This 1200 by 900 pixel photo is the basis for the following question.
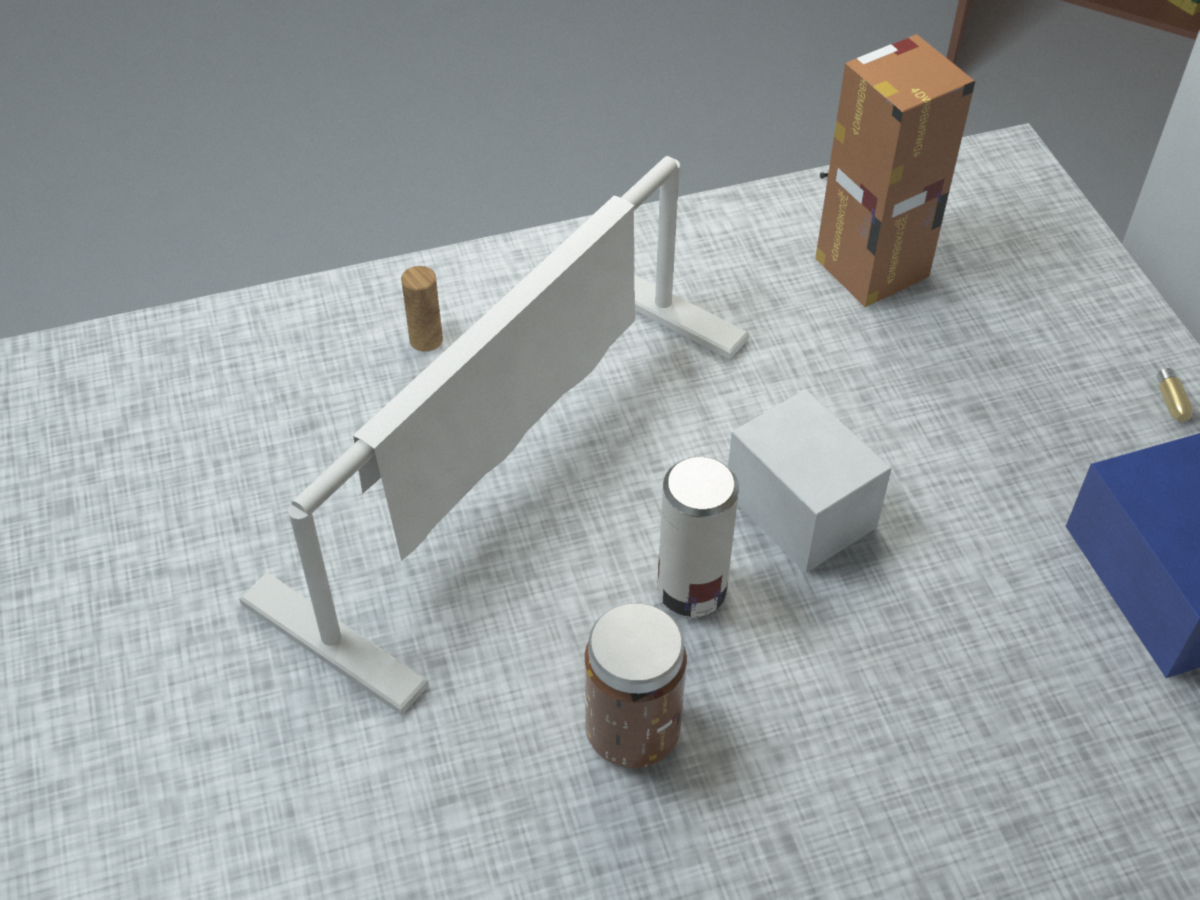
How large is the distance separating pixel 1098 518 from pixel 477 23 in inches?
82.86

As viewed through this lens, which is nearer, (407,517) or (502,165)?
(407,517)

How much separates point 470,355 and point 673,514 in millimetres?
182

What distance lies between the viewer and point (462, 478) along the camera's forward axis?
1.141 metres

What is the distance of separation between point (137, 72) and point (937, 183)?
6.602 feet

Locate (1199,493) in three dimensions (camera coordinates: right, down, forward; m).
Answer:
(0.441, 0.032, 1.120)

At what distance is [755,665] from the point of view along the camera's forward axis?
3.673 feet

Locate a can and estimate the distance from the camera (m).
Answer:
(696,535), 1.060 m

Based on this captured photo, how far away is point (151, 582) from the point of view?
1.164 metres

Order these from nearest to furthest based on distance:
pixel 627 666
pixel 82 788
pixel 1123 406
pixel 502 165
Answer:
pixel 627 666, pixel 82 788, pixel 1123 406, pixel 502 165

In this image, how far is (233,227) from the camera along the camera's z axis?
2.589 metres

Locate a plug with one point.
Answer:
(1174, 395)

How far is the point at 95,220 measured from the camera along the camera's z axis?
102.32 inches

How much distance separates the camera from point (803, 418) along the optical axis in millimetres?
1171

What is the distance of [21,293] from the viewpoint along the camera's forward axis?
248.7 cm

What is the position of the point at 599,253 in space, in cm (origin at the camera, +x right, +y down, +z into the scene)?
(0.0, -15.0, 116.5)

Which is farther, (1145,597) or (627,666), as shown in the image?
(1145,597)

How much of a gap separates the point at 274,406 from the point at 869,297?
20.64 inches

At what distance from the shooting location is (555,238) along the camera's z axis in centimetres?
140.8
